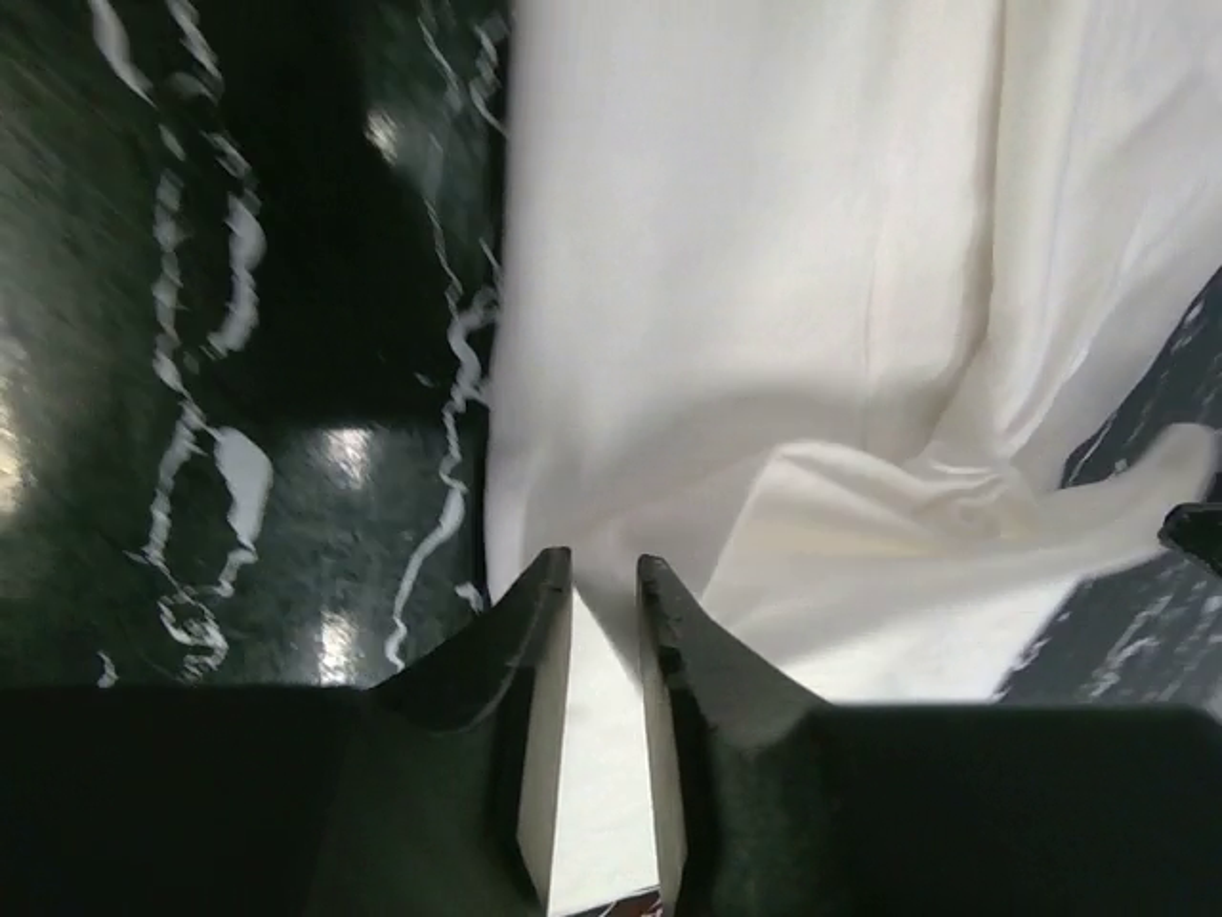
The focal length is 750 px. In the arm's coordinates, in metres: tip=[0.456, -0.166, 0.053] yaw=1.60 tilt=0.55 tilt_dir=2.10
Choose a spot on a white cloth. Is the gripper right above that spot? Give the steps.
White cloth: at (764, 287)
Going straight down, the gripper lands at: (542, 480)
Error right in the image ≈ 0.056 m
Error up in the image ≈ 0.037 m
Image right, in the arm's axes = (cos(yaw), sin(yaw)) = (cos(1.60), sin(1.60)) = (-0.029, 1.000)
Image up, in the arm's axes = (-sin(yaw), cos(yaw)) = (-1.000, -0.029)
Move = error right × image right + error up × image up = 0.056 × (-0.029, 1.000) + 0.037 × (-1.000, -0.029) = (-0.039, 0.055) m
Target = tip + move = (0.456, -0.166) + (-0.039, 0.055) = (0.417, -0.111) m
Length of the move = √((-0.039)² + 0.055²) = 0.067 m
Lined up (within 0.02 m)? 0.067 ≥ 0.02, so no
